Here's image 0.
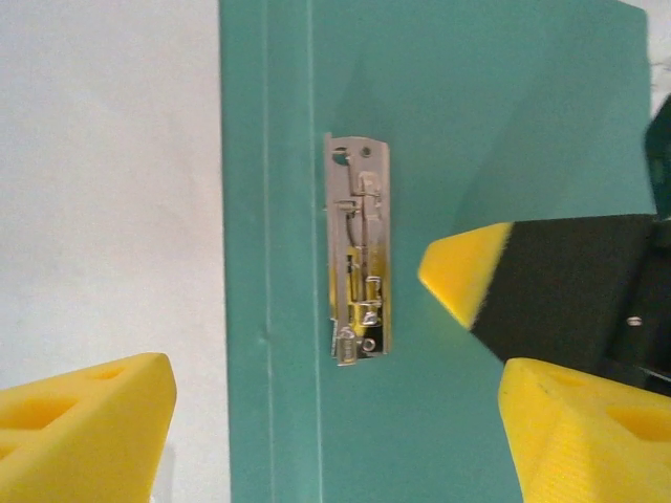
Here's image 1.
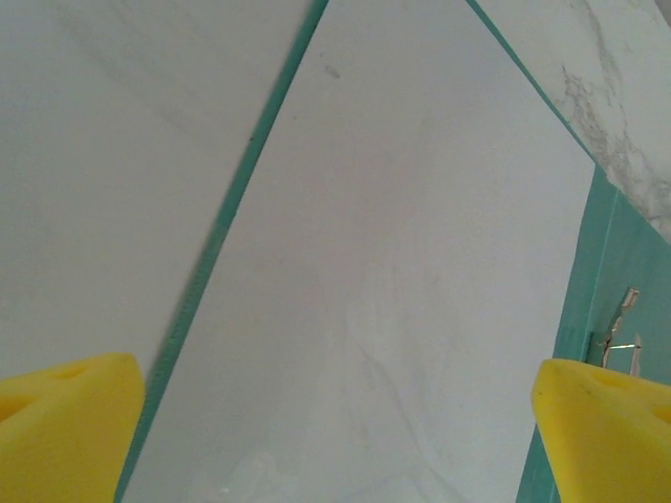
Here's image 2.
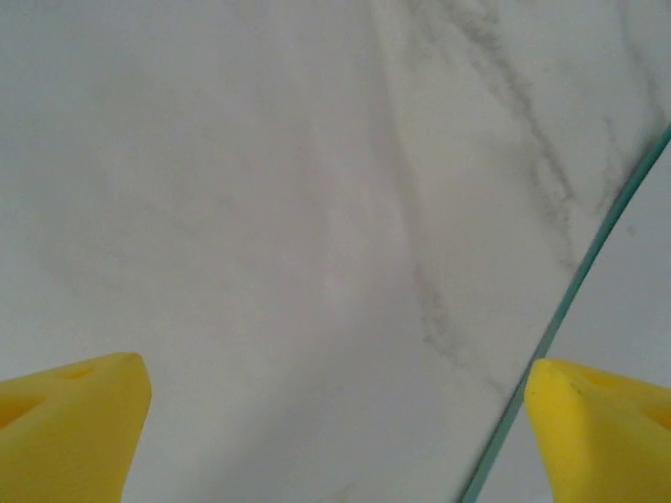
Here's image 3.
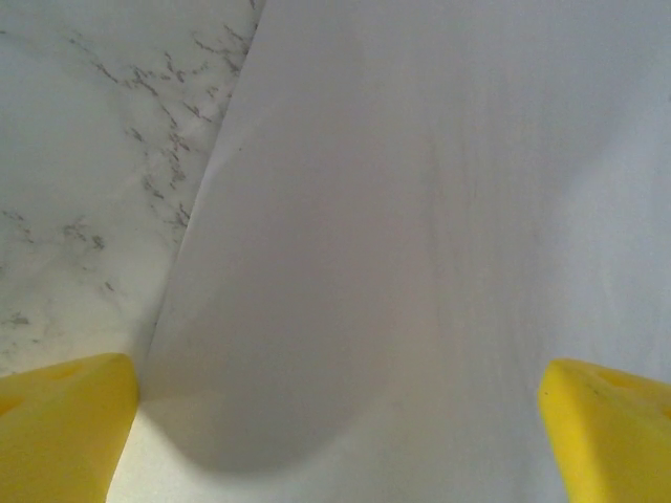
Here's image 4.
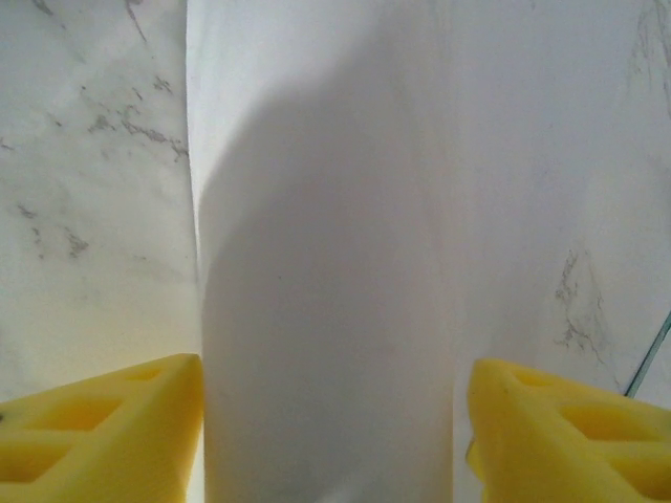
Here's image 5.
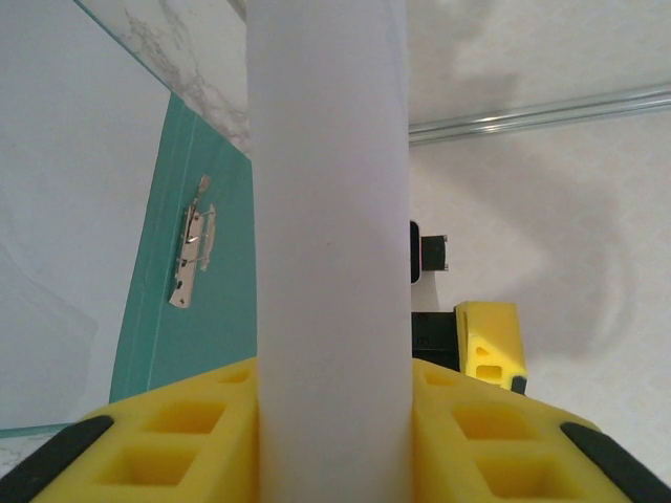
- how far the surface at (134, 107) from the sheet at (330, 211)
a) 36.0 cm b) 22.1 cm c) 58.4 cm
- a
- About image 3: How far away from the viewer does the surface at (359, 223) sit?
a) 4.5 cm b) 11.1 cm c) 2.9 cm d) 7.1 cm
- b
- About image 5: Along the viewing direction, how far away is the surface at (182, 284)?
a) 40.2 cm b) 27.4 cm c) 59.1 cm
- a
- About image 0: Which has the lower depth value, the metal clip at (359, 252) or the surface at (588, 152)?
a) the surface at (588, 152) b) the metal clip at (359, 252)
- b
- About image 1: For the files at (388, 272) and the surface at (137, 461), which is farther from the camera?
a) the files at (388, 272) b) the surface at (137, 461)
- a
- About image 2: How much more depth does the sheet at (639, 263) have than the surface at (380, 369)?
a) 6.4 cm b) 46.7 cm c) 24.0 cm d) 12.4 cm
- a
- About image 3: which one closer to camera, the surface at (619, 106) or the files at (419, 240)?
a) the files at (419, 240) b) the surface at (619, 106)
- a
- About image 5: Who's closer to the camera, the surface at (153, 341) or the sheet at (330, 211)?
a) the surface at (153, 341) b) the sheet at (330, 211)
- b
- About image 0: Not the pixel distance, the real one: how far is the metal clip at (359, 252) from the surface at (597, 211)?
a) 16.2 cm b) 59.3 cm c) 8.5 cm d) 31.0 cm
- a
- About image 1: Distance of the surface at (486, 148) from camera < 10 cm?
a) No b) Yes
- a
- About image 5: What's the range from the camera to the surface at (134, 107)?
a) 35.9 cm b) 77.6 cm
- a
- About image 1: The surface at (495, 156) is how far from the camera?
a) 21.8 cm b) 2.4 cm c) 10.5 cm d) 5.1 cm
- a
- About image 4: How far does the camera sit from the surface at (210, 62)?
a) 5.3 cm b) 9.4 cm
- b
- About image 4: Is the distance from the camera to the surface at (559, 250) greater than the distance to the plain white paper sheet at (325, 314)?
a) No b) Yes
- b
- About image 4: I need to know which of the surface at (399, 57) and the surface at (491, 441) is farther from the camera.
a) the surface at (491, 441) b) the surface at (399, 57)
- b
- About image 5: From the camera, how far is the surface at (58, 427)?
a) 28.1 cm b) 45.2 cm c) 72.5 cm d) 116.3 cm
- a
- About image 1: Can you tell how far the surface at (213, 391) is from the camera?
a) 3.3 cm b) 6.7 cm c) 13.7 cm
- c
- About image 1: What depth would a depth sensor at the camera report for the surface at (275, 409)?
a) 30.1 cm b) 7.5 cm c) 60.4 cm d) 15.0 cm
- d
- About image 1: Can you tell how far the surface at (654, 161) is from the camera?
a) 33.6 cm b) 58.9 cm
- a
